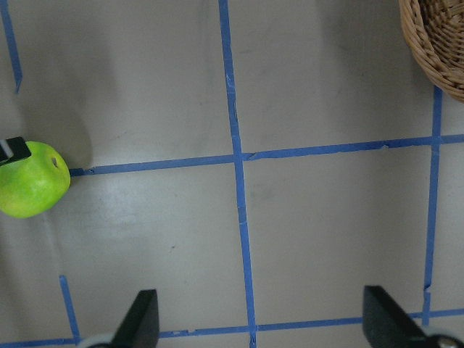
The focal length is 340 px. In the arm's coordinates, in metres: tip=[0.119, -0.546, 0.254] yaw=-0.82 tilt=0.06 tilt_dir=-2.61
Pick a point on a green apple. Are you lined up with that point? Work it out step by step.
Green apple: pixel (34, 181)
Spot straight below the gripper: (246, 185)
Offset right in the image ~ -0.220 m
Offset up in the image ~ 0.022 m
Image right, in the arm's axes = (cos(yaw), sin(yaw)) = (cos(-0.82), sin(-0.82)) = (0.682, -0.731)
Image up, in the arm's axes = (-sin(yaw), cos(yaw)) = (0.731, 0.682)
Move = offset right * image right + offset up * image up = -0.220 * (0.682, -0.731) + 0.022 * (0.731, 0.682) = (-0.134, 0.176) m
Target = tip + move = (0.119, -0.546) + (-0.134, 0.176) = (-0.015, -0.370) m
Length of the move = sqrt((-0.134)**2 + 0.176**2) = 0.221 m
Lined up (within 0.02 m)? 0.221 >= 0.02, so no
